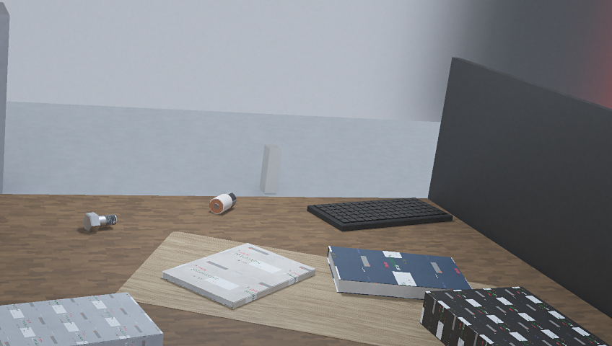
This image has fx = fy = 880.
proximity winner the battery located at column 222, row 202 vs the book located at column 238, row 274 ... book
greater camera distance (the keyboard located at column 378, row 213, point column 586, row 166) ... keyboard located at column 378, row 213
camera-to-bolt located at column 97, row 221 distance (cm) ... 159
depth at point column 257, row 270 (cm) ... 149
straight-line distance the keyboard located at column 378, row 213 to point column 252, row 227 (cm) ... 30
